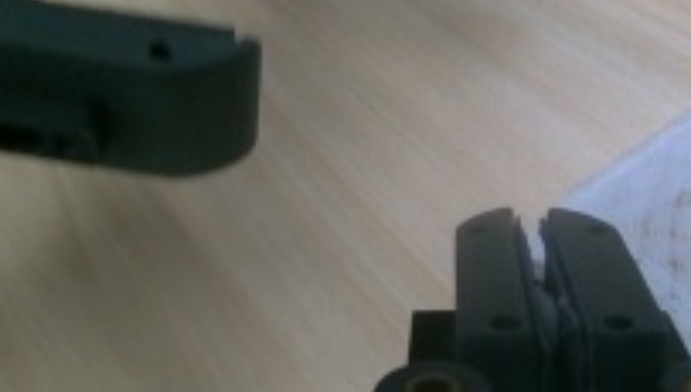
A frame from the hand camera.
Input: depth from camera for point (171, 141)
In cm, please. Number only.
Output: 10.2
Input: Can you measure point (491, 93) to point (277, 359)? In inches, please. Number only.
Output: 3.3
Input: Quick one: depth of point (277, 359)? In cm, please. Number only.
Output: 18.7
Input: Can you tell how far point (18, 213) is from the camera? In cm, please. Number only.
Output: 28.1
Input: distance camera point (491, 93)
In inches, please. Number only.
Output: 6.9
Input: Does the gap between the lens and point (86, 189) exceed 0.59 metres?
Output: No.
